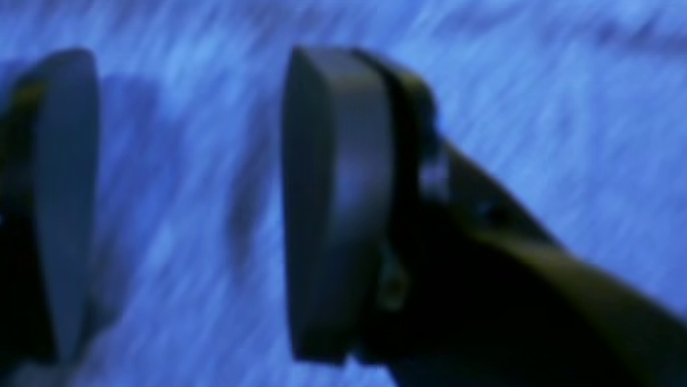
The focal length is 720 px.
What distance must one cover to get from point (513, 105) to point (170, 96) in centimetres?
12.7

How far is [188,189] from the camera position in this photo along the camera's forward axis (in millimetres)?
142

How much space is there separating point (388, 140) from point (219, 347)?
3.14 inches

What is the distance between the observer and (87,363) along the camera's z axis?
0.128 metres

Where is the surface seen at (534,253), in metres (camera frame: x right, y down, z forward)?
(0.019, 0.006, 0.079)

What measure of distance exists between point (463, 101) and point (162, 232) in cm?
10.5

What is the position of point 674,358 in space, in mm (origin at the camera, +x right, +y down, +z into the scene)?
(28, 14, 68)

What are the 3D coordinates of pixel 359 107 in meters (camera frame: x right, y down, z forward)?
(0.002, -0.011, 0.090)

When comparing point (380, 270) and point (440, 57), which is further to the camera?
point (440, 57)

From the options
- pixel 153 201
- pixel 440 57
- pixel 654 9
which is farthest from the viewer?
pixel 654 9

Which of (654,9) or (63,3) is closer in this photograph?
(63,3)

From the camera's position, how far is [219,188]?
5.80 inches

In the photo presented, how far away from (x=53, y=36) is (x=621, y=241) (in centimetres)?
23.8

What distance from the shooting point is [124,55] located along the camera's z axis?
0.420 ft

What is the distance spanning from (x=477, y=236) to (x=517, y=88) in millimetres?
159

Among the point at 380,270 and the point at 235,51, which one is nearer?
the point at 380,270

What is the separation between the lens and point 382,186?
0.288 ft

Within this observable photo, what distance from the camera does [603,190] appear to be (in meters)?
0.281

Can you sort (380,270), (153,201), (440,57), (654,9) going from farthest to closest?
(654,9), (440,57), (153,201), (380,270)

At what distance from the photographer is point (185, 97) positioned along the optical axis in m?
0.139

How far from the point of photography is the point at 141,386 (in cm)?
13.7

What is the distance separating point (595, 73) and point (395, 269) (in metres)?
0.202

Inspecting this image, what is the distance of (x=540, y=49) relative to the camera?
0.783ft
